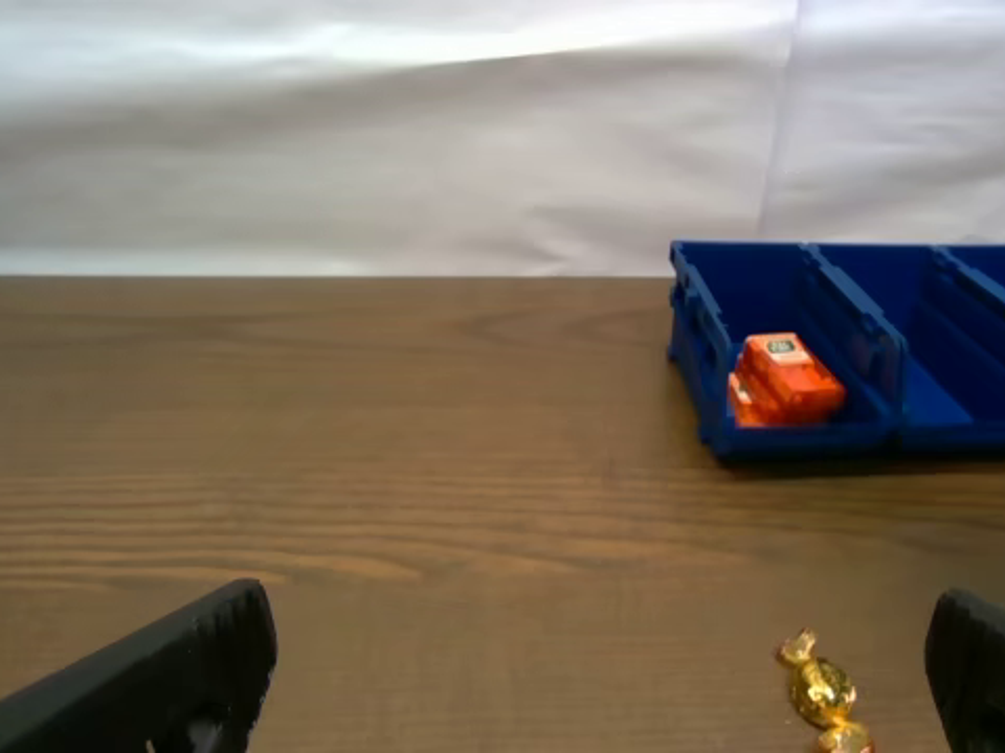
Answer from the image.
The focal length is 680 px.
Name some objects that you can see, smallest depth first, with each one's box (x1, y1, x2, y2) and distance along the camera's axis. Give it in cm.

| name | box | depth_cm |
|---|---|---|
| gold wrapped candy | [779, 630, 875, 753] | 26.1 |
| orange small box | [737, 333, 846, 425] | 38.7 |
| blue plastic bin | [668, 243, 902, 458] | 48.7 |

